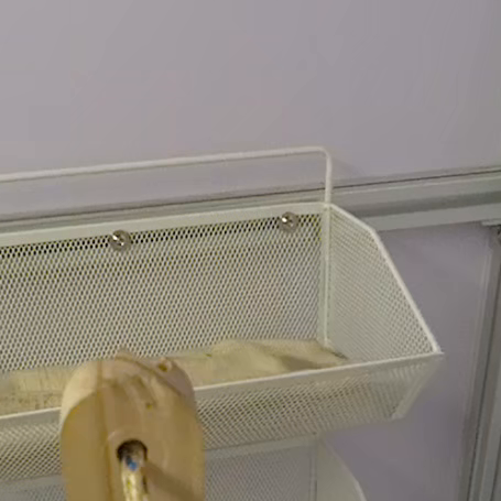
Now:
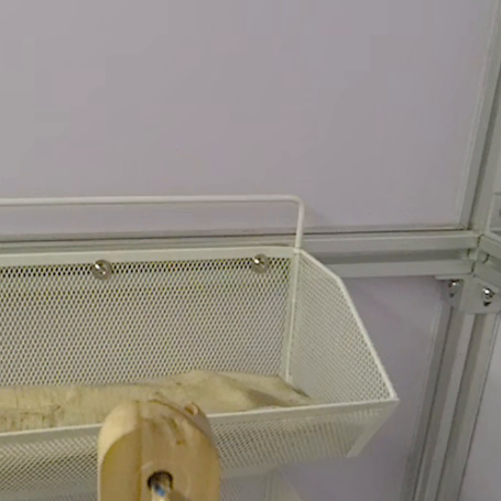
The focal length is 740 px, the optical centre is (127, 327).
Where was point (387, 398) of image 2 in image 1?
[429, 352]
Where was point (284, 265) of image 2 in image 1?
[314, 222]
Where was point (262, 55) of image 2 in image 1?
out of view
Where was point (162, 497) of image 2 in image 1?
[133, 469]
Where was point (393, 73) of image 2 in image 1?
[421, 6]
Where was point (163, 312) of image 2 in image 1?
[189, 280]
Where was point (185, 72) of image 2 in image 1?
[195, 25]
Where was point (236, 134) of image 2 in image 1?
[254, 87]
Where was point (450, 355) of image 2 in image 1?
out of view
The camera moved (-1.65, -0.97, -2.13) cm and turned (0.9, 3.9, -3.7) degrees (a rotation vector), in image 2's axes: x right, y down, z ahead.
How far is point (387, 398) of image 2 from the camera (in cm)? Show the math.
Match in image 1: (429, 352)
Lens distortion: small, but non-square pixels can throw off triangulation
Depth by eye: about 42.4 cm
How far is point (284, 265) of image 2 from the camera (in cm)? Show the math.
Match in image 1: (314, 222)
Lens distortion: small, but non-square pixels can throw off triangulation
Depth by eye: about 53.0 cm
